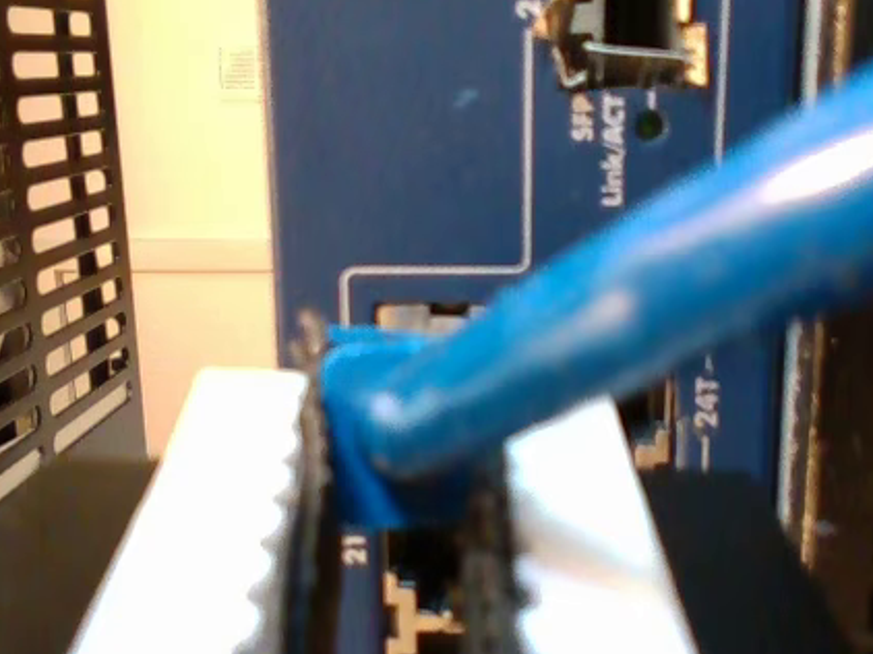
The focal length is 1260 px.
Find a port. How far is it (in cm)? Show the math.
Pixel: (623, 25)
Edge pixels: (544, 7), (693, 5)
Apparent size = √((693 − 544)² + (7 − 5)²) = 149 px
Actual size ≈ 1.2 cm
Distance = focal length × actual size ÷ apparent size = 1260 × 1.2 ÷ 149 = 10.1 cm
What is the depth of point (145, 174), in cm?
213.5
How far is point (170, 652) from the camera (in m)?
0.073
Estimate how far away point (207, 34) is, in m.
2.094
